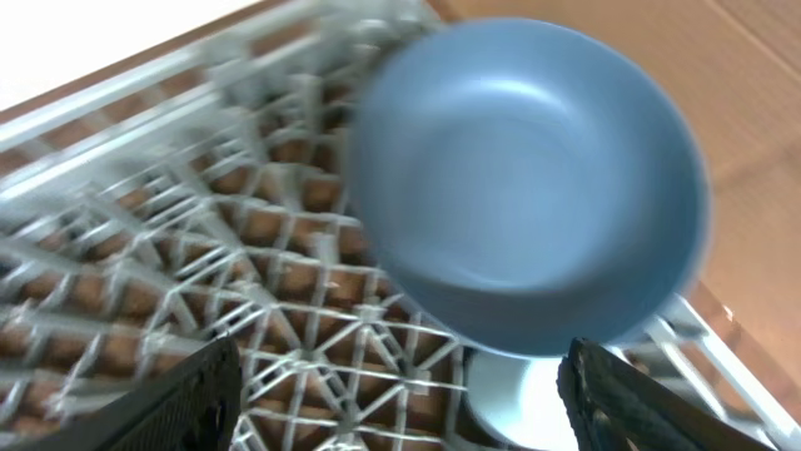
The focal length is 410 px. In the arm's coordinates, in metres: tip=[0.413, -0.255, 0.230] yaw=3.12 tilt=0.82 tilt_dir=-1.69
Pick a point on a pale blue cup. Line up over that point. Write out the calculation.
Pale blue cup: pixel (526, 401)
Spot straight below the gripper: (366, 383)
Error right in the picture ≈ 0.105 m
Error up in the picture ≈ -0.011 m
Picture right, in the arm's axes = (cos(yaw), sin(yaw)) = (cos(3.12), sin(3.12)) = (-1.000, 0.022)
Picture up, in the arm's axes = (-sin(yaw), cos(yaw)) = (-0.022, -1.000)
Move = error right · picture right + error up · picture up = 0.105 · (-1.000, 0.022) + (-0.011) · (-0.022, -1.000) = (-0.105, 0.013) m
Target = tip + move = (0.413, -0.255) + (-0.105, 0.013) = (0.308, -0.242) m
Length of the move = √((-0.105)² + 0.013²) = 0.106 m
Lined up before the move (within 0.02 m)? 0.106 ≥ 0.02, so no
